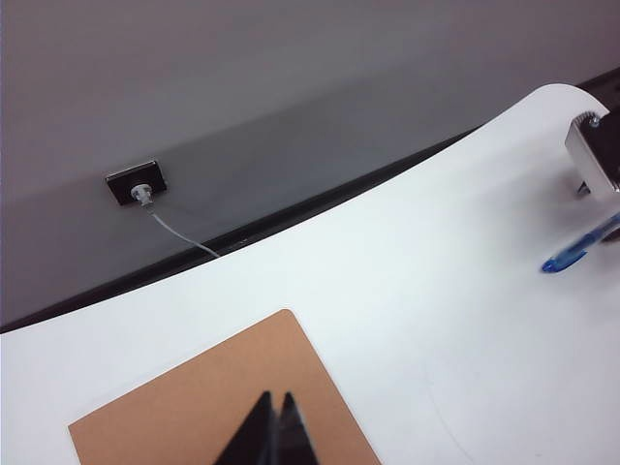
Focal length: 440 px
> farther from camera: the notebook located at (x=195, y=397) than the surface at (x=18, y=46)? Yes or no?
No.
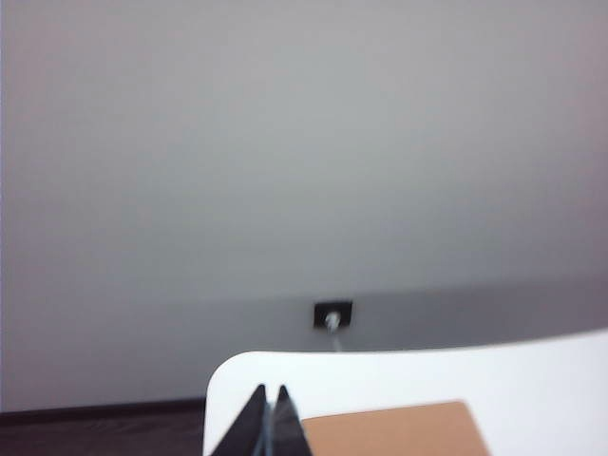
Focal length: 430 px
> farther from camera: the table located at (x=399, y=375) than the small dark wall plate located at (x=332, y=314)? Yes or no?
No.
